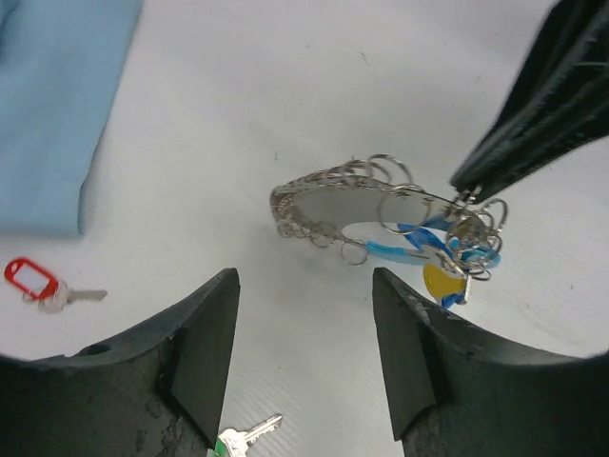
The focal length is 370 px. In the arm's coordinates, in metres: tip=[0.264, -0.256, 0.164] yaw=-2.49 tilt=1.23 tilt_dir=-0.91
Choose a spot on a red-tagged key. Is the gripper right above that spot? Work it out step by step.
Red-tagged key: pixel (26, 275)
Spot straight below the gripper: (313, 317)
Error right in the picture ≈ -0.232 m
Error up in the picture ≈ 0.034 m
Picture right, in the arm's axes = (cos(yaw), sin(yaw)) = (cos(-2.49), sin(-2.49)) = (-0.795, -0.606)
Picture up, in the arm's axes = (-sin(yaw), cos(yaw)) = (0.606, -0.795)
Move = error right × picture right + error up × picture up = -0.232 × (-0.795, -0.606) + 0.034 × (0.606, -0.795) = (0.205, 0.114) m
Target = tip + move = (0.264, -0.256) + (0.205, 0.114) = (0.469, -0.142) m
Distance to move = √(0.205² + 0.114²) = 0.235 m
Lined up (within 0.02 m)? 0.235 ≥ 0.02, so no
